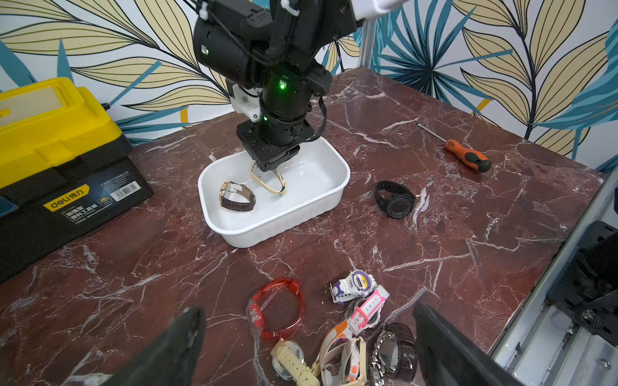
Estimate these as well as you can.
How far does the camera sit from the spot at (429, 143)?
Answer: 52.2 cm
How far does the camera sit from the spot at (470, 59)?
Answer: 59.1 cm
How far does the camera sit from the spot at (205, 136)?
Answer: 55.7 cm
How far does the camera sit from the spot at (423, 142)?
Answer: 52.5 cm
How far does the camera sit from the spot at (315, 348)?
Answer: 27.1 cm
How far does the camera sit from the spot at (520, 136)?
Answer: 53.1 cm
